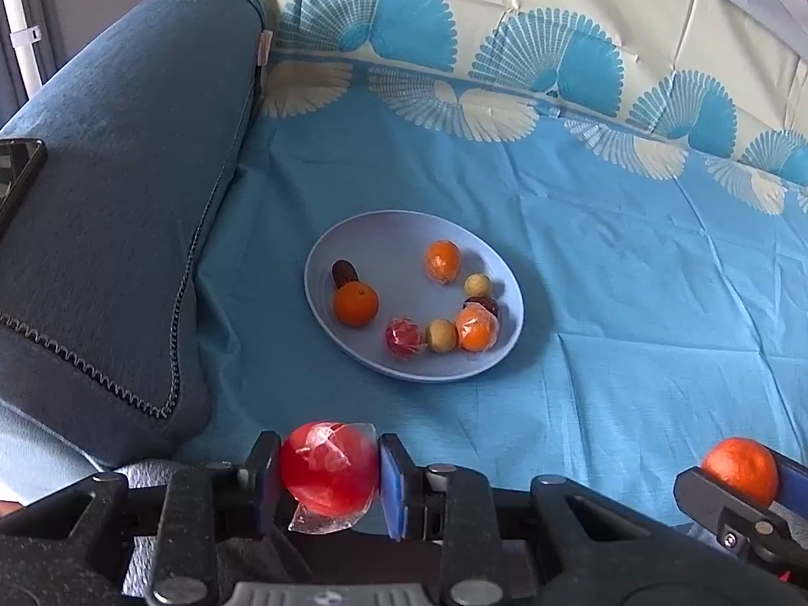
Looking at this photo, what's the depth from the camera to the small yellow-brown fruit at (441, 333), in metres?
roughly 0.412 metres
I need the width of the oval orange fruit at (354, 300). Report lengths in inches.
roughly 1.5 inches
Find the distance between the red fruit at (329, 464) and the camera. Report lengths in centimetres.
roughly 13.2 centimetres
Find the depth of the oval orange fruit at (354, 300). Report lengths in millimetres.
roughly 418 millimetres
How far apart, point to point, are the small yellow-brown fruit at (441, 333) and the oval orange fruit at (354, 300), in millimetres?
roughly 77 millimetres
